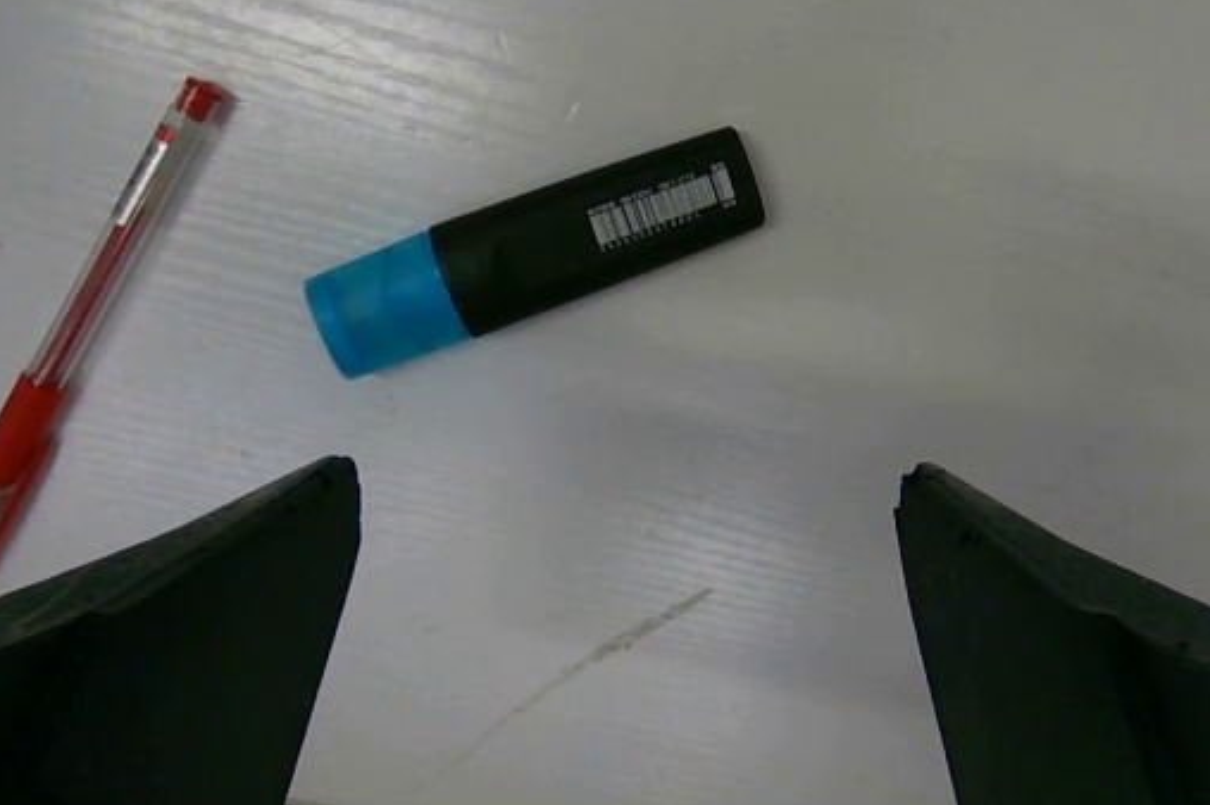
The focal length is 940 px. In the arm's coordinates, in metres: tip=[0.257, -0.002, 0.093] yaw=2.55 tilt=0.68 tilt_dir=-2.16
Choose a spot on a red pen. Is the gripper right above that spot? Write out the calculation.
Red pen: pixel (8, 465)
Where the gripper would land: (642, 377)
Offset right in the picture ≈ -0.156 m
Offset up in the picture ≈ -0.021 m
Picture right, in the arm's axes = (cos(yaw), sin(yaw)) = (cos(2.55), sin(2.55)) = (-0.830, 0.558)
Picture up, in the arm's axes = (-sin(yaw), cos(yaw)) = (-0.558, -0.830)
Move = offset right * picture right + offset up * picture up = -0.156 * (-0.830, 0.558) + (-0.021) * (-0.558, -0.830) = (0.141, -0.070) m
Goal = tip + move = (0.257, -0.002) + (0.141, -0.070) = (0.398, -0.072) m
Length of the move = sqrt(0.141^2 + (-0.070)^2) = 0.157 m
Lined up (within 0.02 m)? 0.157 >= 0.02, so no
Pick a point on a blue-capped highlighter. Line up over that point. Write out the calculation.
Blue-capped highlighter: pixel (501, 263)
Where the gripper would land: (642, 377)
Offset right in the picture ≈ -0.030 m
Offset up in the picture ≈ 0.029 m
Picture right, in the arm's axes = (cos(yaw), sin(yaw)) = (cos(2.55), sin(2.55)) = (-0.830, 0.558)
Picture up, in the arm's axes = (-sin(yaw), cos(yaw)) = (-0.558, -0.830)
Move = offset right * picture right + offset up * picture up = -0.030 * (-0.830, 0.558) + 0.029 * (-0.558, -0.830) = (0.009, -0.041) m
Goal = tip + move = (0.257, -0.002) + (0.009, -0.041) = (0.266, -0.043) m
Length of the move = sqrt(0.009^2 + (-0.041)^2) = 0.042 m
Lined up before moving (within 0.02 m)? 0.042 >= 0.02, so no
